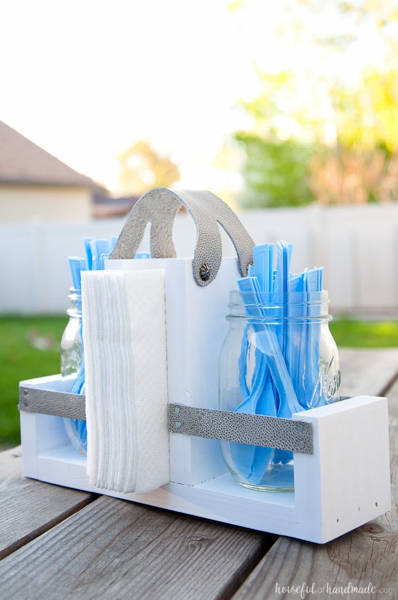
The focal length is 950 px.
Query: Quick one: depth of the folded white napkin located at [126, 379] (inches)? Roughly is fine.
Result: 26 in.
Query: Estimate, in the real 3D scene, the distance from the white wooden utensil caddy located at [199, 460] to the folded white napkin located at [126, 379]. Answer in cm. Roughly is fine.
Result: 8 cm.
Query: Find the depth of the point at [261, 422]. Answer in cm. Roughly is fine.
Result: 63 cm.
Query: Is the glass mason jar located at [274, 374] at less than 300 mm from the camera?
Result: No.
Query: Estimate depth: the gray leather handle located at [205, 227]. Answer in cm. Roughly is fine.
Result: 69 cm.
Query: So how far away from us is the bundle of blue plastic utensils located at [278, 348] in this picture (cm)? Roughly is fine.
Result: 63 cm.
